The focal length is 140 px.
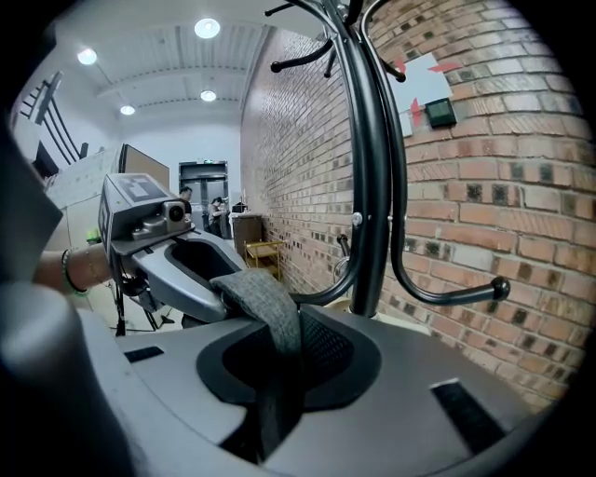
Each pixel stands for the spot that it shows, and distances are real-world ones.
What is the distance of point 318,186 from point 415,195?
556 mm

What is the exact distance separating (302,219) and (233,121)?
5.40 meters

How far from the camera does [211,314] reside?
0.279 feet

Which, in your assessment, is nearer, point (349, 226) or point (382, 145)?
point (382, 145)

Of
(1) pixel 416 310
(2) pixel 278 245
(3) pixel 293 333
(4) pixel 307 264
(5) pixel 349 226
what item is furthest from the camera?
(2) pixel 278 245

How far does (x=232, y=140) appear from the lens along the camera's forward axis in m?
4.06

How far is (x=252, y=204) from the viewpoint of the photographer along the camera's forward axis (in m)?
2.86

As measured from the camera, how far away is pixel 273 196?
5.253ft

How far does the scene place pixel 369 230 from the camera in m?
0.12

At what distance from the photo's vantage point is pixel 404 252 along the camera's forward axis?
423mm

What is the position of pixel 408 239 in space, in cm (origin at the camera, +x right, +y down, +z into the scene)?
(38.0, 1.1, 40.8)

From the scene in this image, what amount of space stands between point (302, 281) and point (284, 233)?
51.6cm

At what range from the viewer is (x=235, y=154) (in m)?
4.19

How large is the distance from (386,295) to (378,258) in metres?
0.53

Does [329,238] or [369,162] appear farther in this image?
[329,238]

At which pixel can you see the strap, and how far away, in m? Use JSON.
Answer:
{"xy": [265, 308], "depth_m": 0.088}

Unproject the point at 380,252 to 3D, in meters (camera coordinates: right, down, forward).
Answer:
(0.075, 0.014, 0.116)

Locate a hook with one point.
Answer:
[456, 297]

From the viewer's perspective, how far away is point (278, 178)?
1394mm
